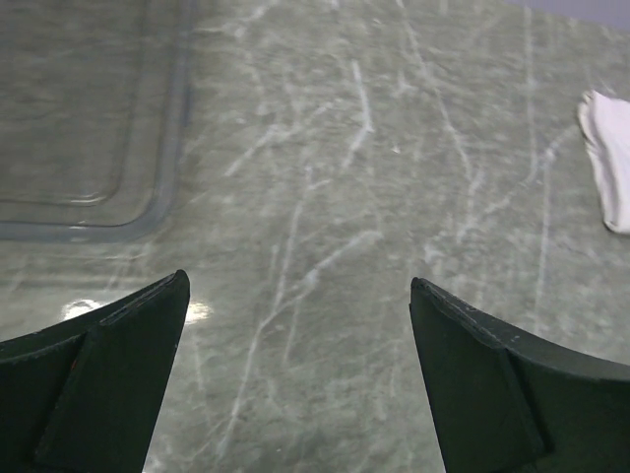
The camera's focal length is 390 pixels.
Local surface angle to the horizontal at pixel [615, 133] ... 3°
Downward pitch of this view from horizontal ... 65°
